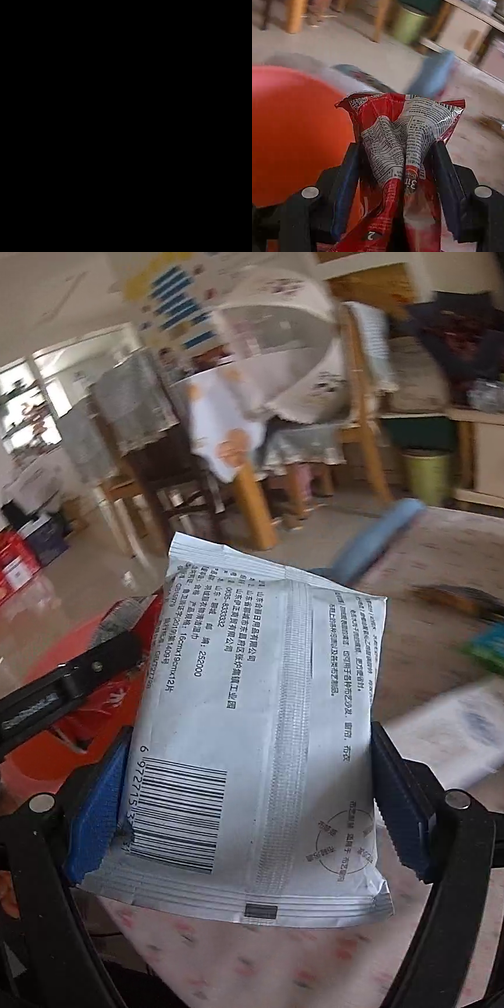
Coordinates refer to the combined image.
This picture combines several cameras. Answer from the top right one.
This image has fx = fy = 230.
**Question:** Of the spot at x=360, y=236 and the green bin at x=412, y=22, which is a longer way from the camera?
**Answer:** green bin at x=412, y=22

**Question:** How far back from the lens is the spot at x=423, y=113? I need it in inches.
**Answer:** 4.6

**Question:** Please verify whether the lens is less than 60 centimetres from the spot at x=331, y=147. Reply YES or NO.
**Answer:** YES

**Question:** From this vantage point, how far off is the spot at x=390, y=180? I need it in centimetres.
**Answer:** 9.8

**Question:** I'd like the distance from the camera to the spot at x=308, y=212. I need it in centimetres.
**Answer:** 7.3

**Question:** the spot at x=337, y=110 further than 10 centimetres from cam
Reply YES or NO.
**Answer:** YES

